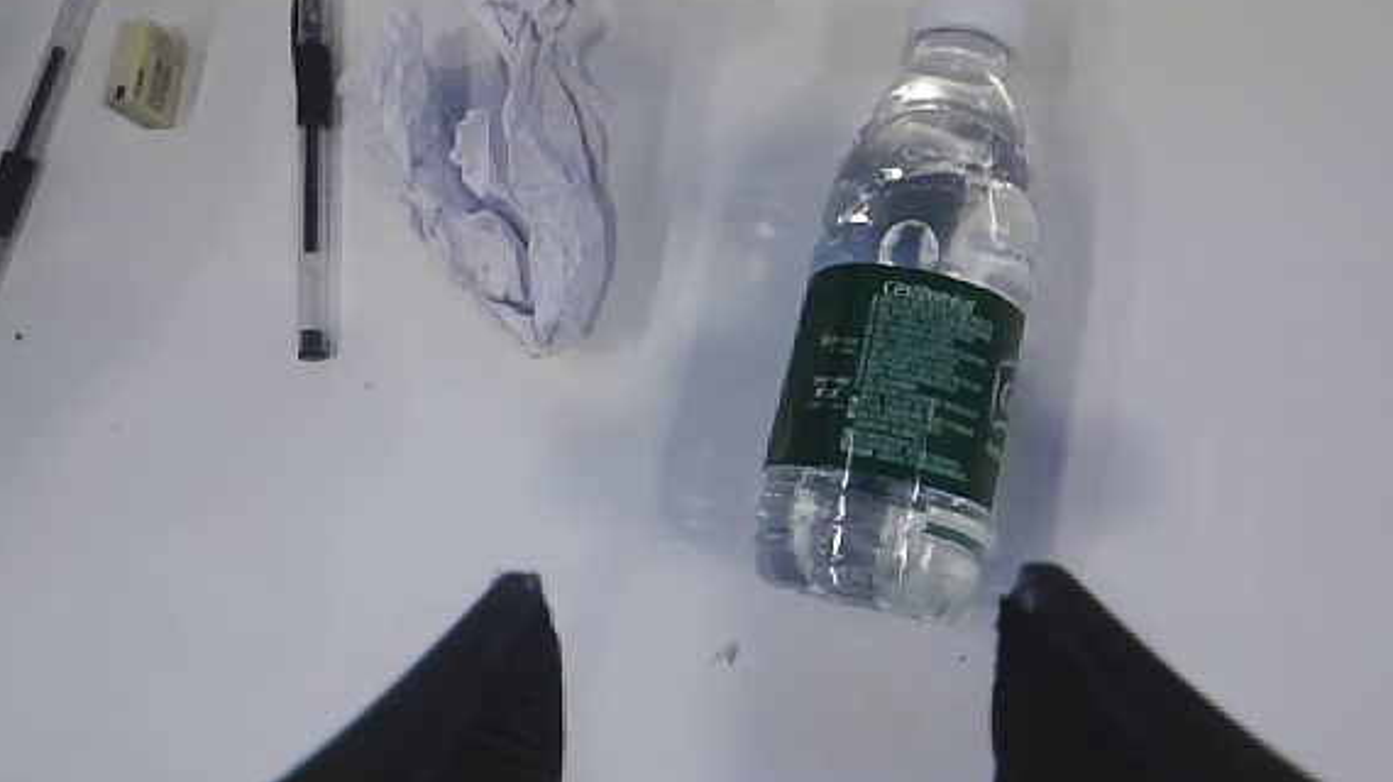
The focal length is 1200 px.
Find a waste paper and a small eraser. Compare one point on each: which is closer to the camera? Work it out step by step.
Waste paper: pixel (511, 145), depth ~ 34.3 cm
Small eraser: pixel (147, 69), depth ~ 41.5 cm
Depths: 34.3 < 41.5
Closer to the camera: waste paper
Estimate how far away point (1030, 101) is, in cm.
37.0
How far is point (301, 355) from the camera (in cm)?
38.8
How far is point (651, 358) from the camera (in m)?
0.372
